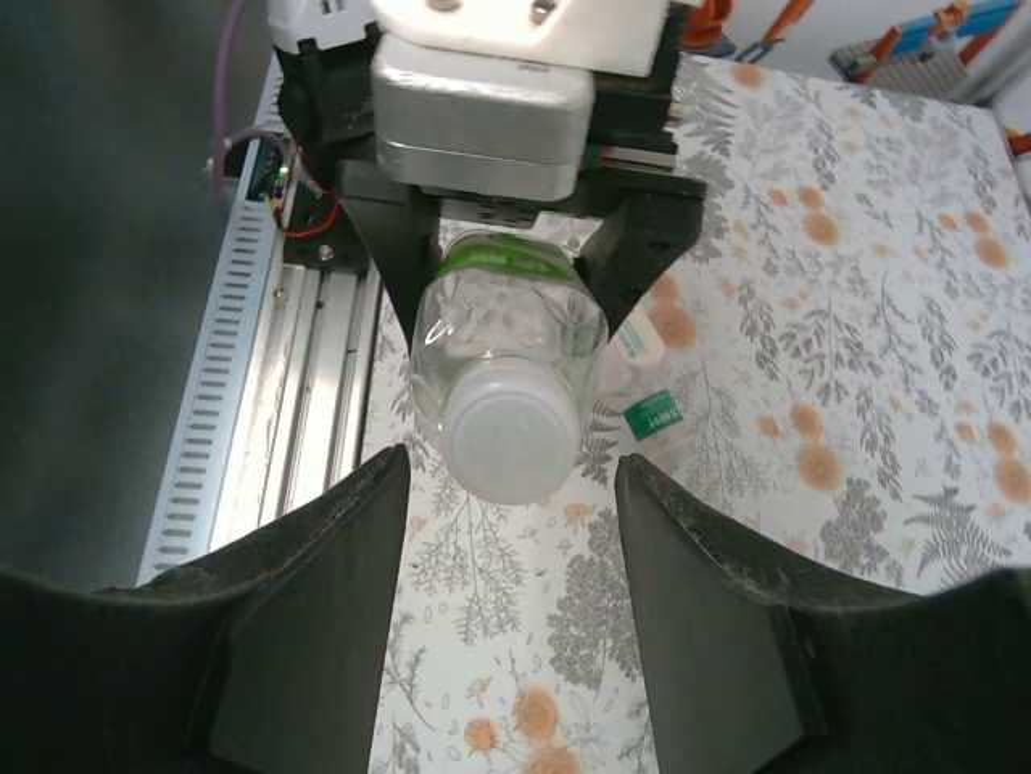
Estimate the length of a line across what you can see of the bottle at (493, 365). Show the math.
Physical span ≈ 5.2 cm
Opposite edges: (415, 347), (594, 389)
Span in pixels = √((594 − 415)² + (389 − 347)²) = 184 px
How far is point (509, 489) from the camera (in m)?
0.151
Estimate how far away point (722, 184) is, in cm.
65.1
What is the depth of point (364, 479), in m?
0.122
